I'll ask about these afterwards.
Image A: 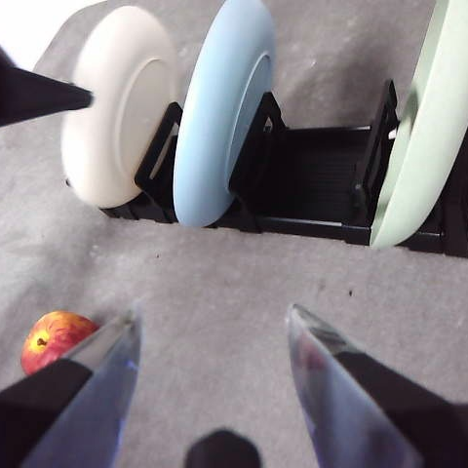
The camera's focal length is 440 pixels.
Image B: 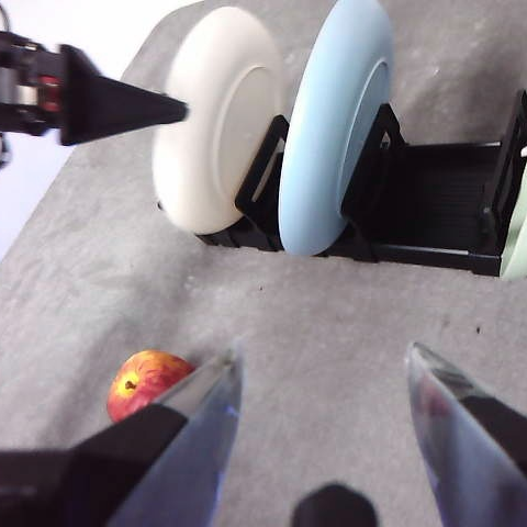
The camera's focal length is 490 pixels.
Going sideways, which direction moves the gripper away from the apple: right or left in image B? right
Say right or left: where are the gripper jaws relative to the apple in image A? right
